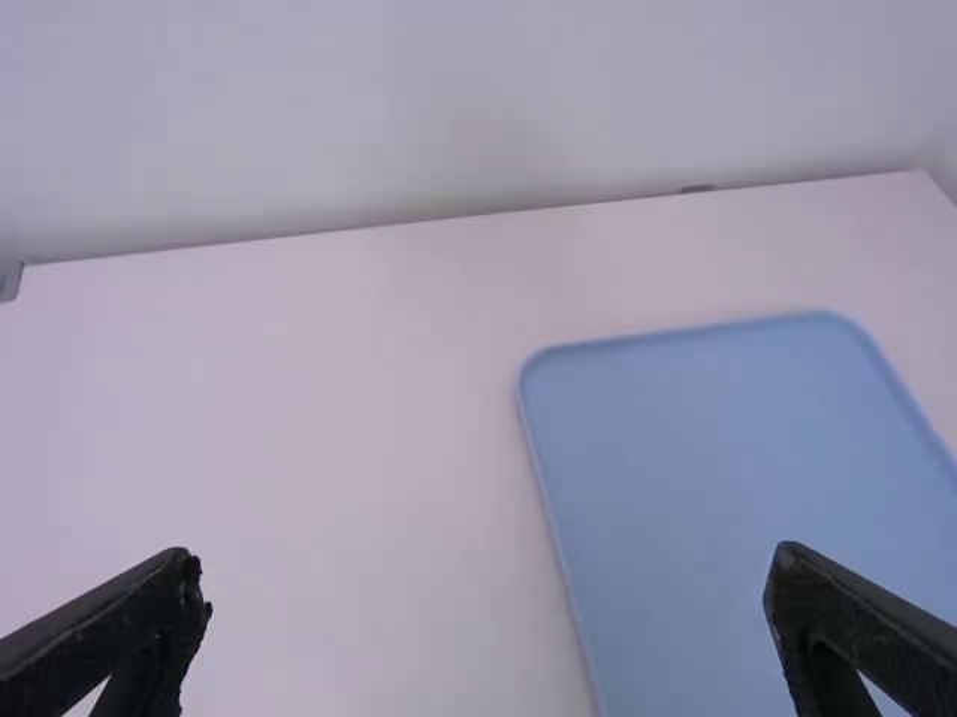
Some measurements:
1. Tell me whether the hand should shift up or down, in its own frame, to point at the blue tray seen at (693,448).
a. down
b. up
a
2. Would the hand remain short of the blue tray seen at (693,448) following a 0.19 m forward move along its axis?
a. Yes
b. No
a
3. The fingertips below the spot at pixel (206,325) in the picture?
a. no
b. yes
b
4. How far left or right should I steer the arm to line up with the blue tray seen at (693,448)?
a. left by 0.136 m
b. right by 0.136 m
b
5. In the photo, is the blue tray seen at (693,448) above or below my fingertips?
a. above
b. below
a
